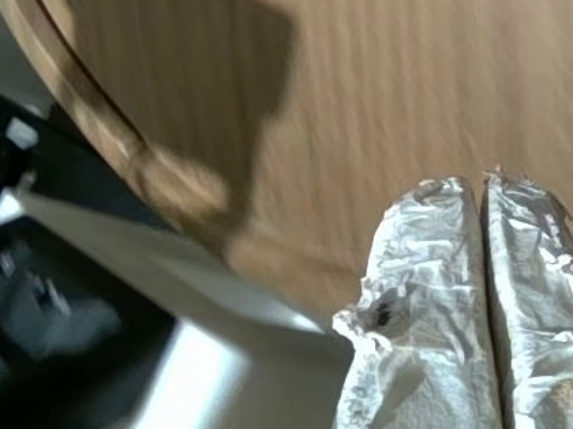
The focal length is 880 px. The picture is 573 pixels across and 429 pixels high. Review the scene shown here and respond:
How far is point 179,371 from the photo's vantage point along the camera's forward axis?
0.319 metres

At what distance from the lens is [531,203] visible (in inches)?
4.36

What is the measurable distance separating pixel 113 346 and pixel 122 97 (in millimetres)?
92

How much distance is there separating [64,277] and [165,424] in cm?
6.5

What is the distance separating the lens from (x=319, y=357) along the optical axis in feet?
1.222

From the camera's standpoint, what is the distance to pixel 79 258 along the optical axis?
1.113 ft

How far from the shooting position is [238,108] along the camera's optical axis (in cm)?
29.9

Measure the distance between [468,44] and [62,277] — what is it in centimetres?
17.5

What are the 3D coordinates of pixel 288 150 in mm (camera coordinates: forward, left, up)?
(289, -1, 20)

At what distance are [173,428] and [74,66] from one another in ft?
0.467

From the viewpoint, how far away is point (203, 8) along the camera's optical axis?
296mm

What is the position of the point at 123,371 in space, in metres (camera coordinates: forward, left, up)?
(0.311, 0.056, -0.055)

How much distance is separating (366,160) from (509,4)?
0.067 meters

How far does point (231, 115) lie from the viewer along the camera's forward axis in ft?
0.992

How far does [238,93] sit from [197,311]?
0.285 feet

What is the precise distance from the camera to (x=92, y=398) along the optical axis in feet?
0.990

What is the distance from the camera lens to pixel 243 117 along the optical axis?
29.8cm

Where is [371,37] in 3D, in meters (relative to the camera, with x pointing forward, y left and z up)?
(0.251, -0.024, 0.050)
